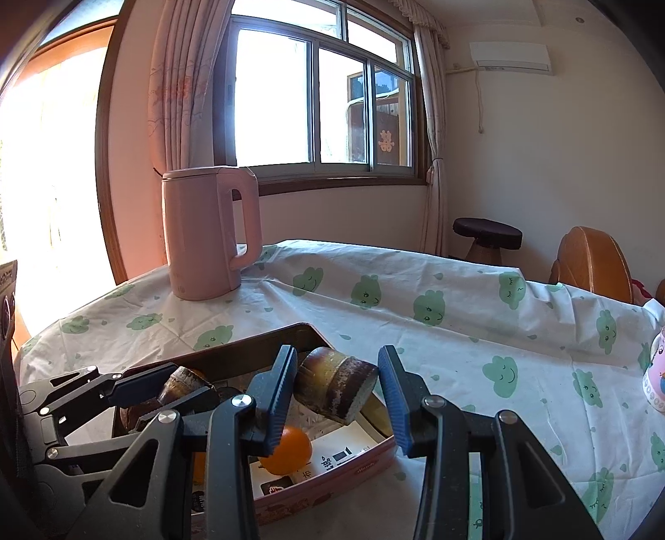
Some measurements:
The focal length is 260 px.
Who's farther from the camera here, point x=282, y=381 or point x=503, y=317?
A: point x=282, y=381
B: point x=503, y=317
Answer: B
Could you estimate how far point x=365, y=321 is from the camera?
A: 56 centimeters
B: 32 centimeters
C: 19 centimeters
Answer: B
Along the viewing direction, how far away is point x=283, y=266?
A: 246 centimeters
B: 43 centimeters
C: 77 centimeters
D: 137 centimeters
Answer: B
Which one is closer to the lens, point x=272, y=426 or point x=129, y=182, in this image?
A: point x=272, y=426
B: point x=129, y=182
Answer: A
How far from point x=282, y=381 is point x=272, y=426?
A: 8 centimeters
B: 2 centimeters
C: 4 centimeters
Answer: B
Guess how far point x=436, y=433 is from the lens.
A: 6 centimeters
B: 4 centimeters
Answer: A
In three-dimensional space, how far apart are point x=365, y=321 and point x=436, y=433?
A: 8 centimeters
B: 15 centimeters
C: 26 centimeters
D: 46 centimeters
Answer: C
